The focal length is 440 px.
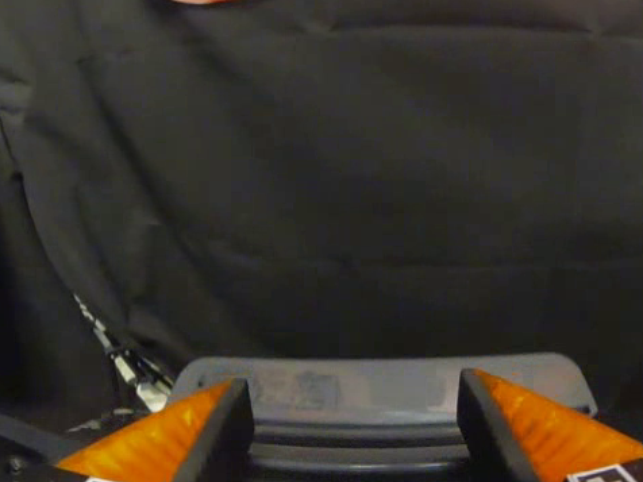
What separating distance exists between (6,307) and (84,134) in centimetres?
38.7

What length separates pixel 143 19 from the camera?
47.2 cm

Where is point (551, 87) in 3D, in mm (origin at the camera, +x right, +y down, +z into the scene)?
(277, -208, 439)

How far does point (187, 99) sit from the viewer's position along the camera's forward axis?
0.534 m

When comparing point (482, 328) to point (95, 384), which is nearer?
point (482, 328)

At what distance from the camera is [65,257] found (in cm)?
66.6

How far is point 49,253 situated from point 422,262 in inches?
24.57

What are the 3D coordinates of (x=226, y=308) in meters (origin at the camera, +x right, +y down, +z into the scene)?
(-0.171, 0.141, 0.762)

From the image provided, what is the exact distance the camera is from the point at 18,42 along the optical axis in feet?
1.529

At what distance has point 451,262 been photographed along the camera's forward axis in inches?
24.35

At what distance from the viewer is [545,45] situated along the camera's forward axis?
40.9 cm

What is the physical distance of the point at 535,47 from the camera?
41.4cm

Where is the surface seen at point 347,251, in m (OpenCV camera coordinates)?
(0.038, 0.019, 0.638)

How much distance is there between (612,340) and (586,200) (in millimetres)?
371

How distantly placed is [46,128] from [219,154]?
29.4 cm

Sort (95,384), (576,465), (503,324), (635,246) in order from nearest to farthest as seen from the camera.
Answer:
(576,465), (635,246), (503,324), (95,384)

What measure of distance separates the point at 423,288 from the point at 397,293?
0.136 feet

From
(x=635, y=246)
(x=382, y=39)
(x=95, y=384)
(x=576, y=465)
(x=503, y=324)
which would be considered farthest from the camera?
(x=95, y=384)

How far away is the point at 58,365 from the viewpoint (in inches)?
29.24

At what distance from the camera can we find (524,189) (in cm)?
52.8

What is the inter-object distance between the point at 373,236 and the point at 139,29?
46.9 cm

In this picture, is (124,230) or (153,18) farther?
(124,230)
